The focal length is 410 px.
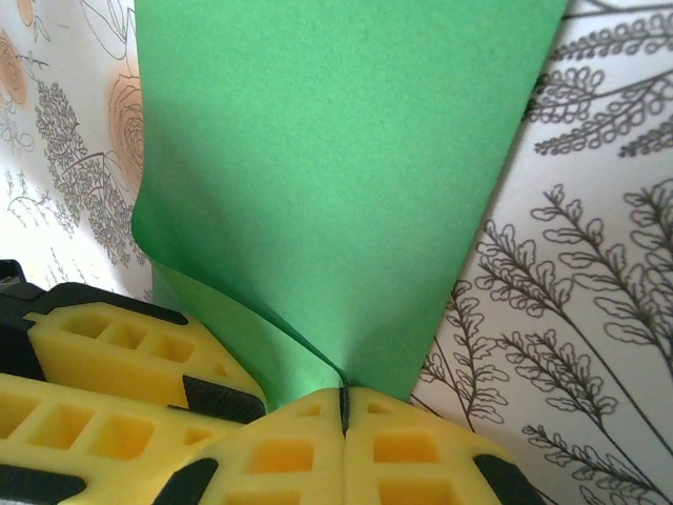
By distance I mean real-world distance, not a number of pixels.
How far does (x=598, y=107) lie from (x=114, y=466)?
97 millimetres

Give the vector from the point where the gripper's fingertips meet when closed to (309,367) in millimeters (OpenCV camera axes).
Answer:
(-8, -8, 5)

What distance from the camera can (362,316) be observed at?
8.3 centimetres

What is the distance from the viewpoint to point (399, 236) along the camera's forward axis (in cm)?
7.2

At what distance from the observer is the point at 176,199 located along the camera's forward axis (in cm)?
11.6

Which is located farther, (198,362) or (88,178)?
(88,178)

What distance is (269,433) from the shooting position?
0.229 feet

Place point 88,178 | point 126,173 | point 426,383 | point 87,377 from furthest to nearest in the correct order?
point 88,178 > point 126,173 > point 87,377 > point 426,383

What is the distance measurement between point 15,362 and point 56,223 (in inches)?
4.61

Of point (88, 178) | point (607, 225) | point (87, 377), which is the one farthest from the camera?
point (88, 178)

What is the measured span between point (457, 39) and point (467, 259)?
0.104 ft

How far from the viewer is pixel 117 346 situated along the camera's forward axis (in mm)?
107

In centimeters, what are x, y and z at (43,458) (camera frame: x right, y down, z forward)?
(-5.4, 3.7, 7.4)

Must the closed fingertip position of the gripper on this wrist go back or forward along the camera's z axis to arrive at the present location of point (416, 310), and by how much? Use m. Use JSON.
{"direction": "back", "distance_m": 0.019}

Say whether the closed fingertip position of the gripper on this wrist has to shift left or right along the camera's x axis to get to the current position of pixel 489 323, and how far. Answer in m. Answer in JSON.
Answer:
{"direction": "right", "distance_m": 0.023}

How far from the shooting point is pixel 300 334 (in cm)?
9.8

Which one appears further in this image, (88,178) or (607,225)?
(88,178)

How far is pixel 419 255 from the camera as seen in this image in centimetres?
7.0

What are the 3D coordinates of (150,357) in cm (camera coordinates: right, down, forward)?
(-4.9, 2.7, 10.7)

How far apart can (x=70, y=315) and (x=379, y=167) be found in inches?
3.76

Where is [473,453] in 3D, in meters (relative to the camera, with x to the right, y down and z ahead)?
(0.021, 0.032, 0.064)

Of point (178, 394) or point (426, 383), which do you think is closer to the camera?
point (426, 383)

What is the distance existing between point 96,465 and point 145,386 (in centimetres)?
3.0

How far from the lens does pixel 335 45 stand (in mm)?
68

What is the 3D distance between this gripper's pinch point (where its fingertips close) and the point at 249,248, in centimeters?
4.4

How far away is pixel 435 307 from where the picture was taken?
0.07 meters

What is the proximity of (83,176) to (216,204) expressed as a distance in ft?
0.28
